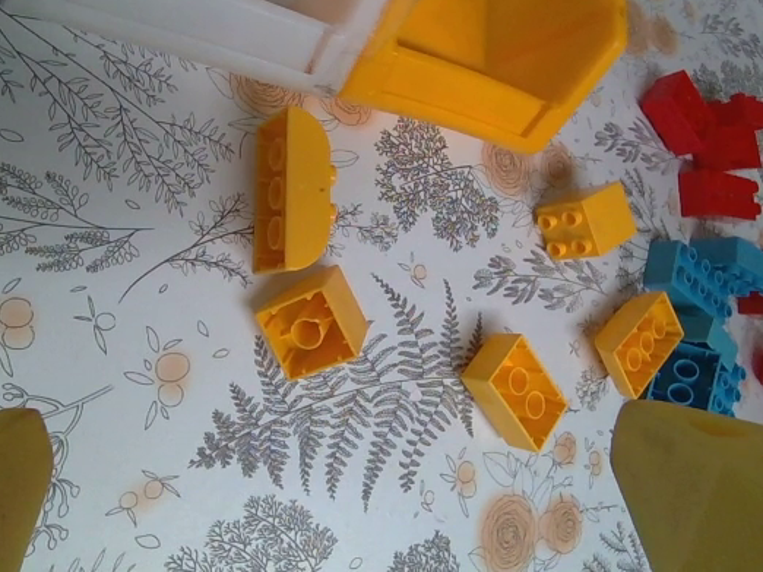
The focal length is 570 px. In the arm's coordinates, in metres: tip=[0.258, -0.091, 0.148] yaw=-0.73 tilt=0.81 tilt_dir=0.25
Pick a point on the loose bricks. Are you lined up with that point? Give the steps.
Loose bricks: at (312, 319)
Going straight down, the gripper lands at: (144, 378)
Offset right in the image ≈ 0.059 m
Offset up in the image ≈ 0.022 m
Image right, in the arm's axes = (cos(yaw), sin(yaw)) = (cos(-0.73), sin(-0.73)) = (0.745, -0.667)
Image up, in the arm's axes = (-sin(yaw), cos(yaw)) = (0.667, 0.745)
Move = offset right × image right + offset up × image up = 0.059 × (0.745, -0.667) + 0.022 × (0.667, 0.745) = (0.059, -0.023) m
Target = tip + move = (0.258, -0.091) + (0.059, -0.023) = (0.317, -0.114) m
Distance to move = √(0.059² + (-0.023)²) = 0.063 m
Lined up (within 0.02 m)? 0.063 ≥ 0.02, so no
